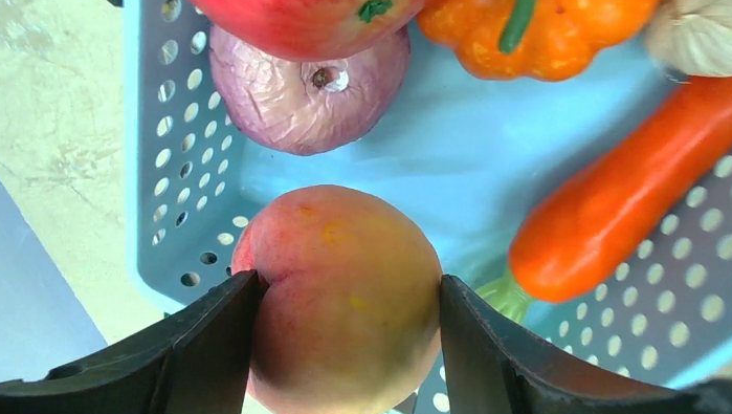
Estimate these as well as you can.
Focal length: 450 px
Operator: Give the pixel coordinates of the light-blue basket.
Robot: (174, 161)
